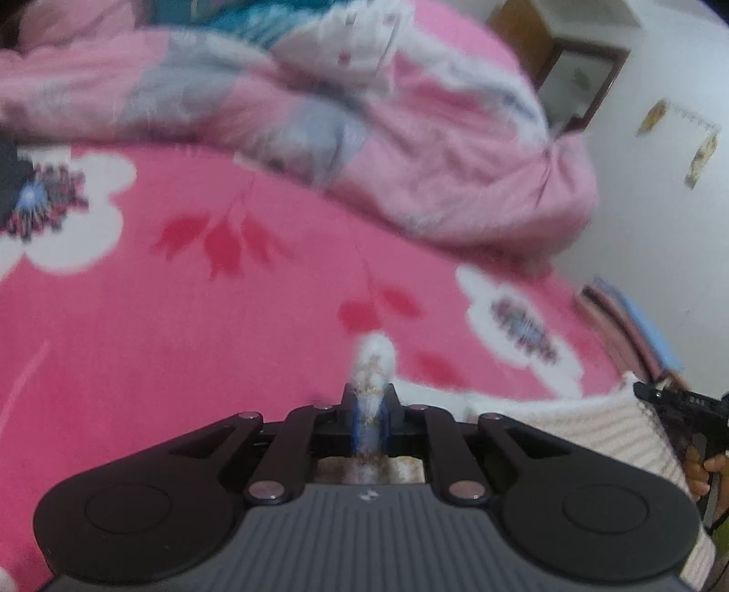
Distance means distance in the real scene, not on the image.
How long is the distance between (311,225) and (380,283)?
105 mm

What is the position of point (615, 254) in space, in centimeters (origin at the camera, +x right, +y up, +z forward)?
(129.6, 30.3, 140.7)

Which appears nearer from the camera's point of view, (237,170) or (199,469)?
(199,469)

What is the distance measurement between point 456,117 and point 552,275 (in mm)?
545

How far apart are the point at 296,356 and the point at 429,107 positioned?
52.2 centimetres

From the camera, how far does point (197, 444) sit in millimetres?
75

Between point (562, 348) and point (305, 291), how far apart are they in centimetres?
42.0

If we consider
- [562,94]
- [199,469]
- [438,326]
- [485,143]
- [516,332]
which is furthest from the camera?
[562,94]

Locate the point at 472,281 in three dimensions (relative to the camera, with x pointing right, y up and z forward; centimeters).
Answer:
(15.3, 4.5, 47.5)

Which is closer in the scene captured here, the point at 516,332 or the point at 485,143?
the point at 516,332

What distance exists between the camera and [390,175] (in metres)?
0.47

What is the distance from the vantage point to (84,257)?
0.17 meters

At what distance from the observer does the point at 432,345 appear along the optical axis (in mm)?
306

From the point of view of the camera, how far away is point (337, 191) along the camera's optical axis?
0.45 m

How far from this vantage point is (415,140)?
508 mm

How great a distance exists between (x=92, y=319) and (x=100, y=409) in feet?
0.20

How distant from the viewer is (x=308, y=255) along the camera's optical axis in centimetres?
31.6

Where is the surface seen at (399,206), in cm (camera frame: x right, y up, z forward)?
(4.5, 14.7, 45.6)

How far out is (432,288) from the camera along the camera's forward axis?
0.39 metres

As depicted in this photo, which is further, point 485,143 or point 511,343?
point 485,143

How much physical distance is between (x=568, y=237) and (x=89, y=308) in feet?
2.42

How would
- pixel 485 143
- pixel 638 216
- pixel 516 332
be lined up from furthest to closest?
pixel 638 216, pixel 485 143, pixel 516 332

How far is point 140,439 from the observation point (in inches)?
4.77
